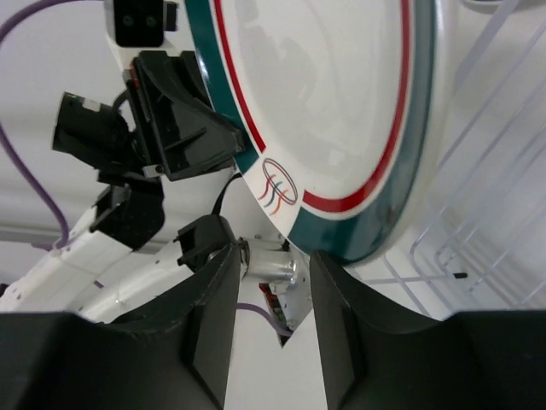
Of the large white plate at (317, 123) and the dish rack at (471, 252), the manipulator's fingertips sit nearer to the large white plate.
